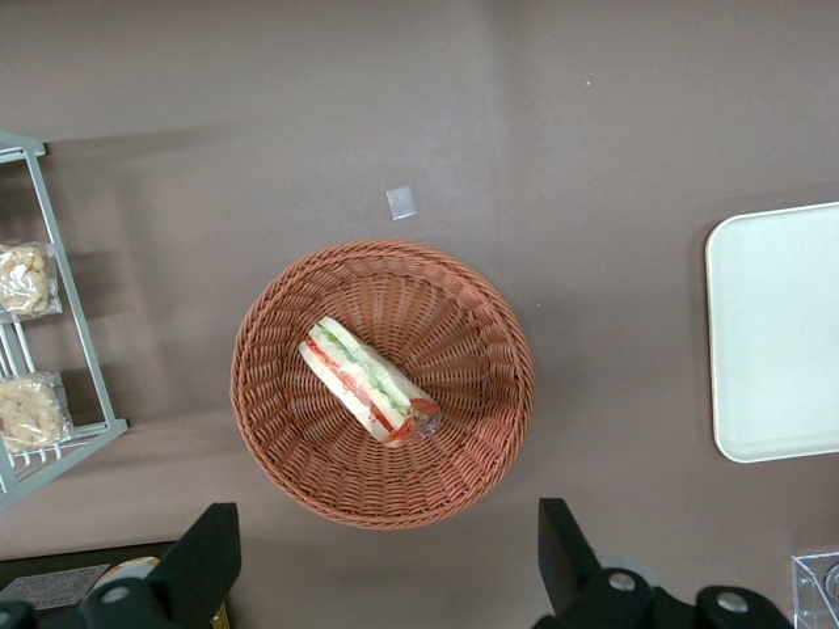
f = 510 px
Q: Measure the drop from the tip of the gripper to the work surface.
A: The drop is 381 mm.
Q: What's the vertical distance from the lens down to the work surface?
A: The camera is at 533 mm.
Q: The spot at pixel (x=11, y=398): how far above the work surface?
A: It's 116 mm up.
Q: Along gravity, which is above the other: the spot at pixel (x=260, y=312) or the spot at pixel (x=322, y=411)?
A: The spot at pixel (x=260, y=312) is higher.
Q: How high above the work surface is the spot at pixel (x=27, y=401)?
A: It's 115 mm up.
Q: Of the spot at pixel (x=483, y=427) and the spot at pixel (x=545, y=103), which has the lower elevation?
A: It's the spot at pixel (x=545, y=103).
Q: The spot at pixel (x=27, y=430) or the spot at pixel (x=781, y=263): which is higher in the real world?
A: It's the spot at pixel (x=27, y=430).
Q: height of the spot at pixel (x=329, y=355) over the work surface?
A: It's 61 mm up.
